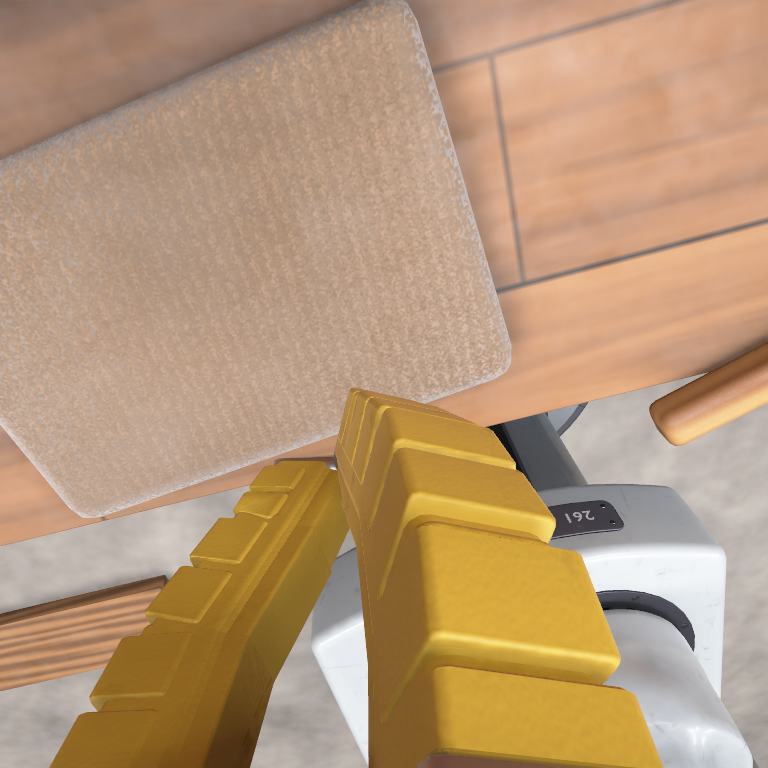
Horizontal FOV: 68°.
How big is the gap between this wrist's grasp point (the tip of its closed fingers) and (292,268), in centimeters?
20.0

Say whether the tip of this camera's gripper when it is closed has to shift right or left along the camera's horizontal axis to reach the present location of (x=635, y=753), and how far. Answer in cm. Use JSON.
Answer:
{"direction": "right", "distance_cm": 2.4}

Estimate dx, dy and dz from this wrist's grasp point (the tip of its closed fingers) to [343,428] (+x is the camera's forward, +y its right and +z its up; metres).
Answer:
(-0.017, -0.003, 0.012)

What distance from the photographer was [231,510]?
4.923ft

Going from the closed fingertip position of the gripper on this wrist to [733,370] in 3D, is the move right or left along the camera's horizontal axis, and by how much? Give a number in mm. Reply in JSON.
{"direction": "right", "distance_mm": 241}

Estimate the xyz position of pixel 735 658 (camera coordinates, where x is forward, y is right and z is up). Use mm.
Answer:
(1913, 1178, -920)

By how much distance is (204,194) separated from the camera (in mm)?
294

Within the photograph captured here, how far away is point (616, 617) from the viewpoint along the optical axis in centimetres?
39.6

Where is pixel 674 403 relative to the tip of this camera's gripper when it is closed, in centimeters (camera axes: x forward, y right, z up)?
(25.2, 20.5, 0.8)

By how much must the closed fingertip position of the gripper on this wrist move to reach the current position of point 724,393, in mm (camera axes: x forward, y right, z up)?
(238, 231, 15)

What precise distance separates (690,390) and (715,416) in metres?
0.02

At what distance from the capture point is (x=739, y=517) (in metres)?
1.62

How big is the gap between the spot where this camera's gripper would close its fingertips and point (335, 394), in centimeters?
21.5

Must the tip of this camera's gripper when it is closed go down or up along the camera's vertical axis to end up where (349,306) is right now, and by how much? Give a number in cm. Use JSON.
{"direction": "up", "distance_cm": 6.6}

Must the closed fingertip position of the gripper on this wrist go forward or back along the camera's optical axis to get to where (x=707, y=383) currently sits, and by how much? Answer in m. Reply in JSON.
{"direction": "forward", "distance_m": 0.249}

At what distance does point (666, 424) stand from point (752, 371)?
6.3 cm

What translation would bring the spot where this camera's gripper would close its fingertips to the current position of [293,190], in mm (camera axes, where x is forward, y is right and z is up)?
(156, -41, 122)

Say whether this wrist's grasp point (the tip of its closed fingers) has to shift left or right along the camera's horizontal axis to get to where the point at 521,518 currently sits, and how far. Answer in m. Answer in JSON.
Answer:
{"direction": "right", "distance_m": 0.020}

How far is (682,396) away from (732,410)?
0.03 meters

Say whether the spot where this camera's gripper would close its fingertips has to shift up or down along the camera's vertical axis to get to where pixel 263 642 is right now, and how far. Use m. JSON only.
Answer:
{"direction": "down", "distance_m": 0.024}
